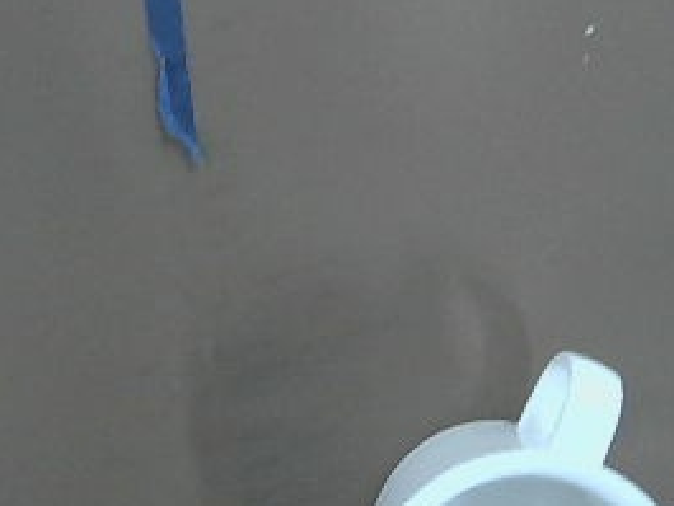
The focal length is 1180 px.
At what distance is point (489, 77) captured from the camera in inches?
12.98

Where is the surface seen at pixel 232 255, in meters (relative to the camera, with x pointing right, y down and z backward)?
(-0.029, 0.001, -0.331)

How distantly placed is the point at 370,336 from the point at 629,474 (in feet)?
0.27

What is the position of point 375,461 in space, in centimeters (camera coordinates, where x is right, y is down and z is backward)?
(1.1, 5.8, -33.2)

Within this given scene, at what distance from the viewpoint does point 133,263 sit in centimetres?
33.0

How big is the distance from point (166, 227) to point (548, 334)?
0.11 m

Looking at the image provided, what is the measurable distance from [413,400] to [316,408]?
27mm

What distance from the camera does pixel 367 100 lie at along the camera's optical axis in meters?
0.33

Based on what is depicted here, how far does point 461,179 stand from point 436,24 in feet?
0.15

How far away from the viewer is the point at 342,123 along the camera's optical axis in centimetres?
33.0

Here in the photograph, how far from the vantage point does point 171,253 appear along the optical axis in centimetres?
33.1

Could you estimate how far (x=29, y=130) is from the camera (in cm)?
32.9

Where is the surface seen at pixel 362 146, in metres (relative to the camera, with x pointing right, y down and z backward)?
(0.007, -0.030, -0.330)

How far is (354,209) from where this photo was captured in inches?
13.01

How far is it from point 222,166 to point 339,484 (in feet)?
0.31

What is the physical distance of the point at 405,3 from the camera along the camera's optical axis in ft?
1.08

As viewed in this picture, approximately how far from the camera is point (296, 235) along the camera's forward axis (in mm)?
331
